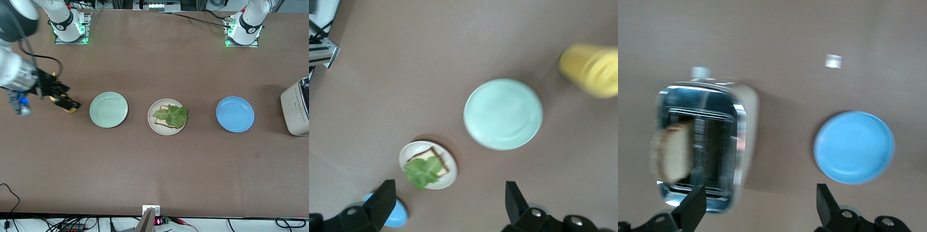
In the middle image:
How do the spot at pixel (386,76) and the spot at pixel (515,39) compare, which is closer to the camera?

the spot at pixel (515,39)

Quick sanity check: the spot at pixel (412,45) more than 90 cm out from the camera?

no

The mint-green plate at (503,113): less than 100 cm from camera?

yes

Quick one: depth of the spot at pixel (532,176)?

approx. 58.1 cm

For this image, determine the depth of the spot at pixel (316,150).

approx. 75.3 cm

What's the camera's distance to the spot at pixel (393,162)?

approx. 68.5 cm

What's the distance to the spot at pixel (463,187) from the camera position?

approx. 66.4 cm

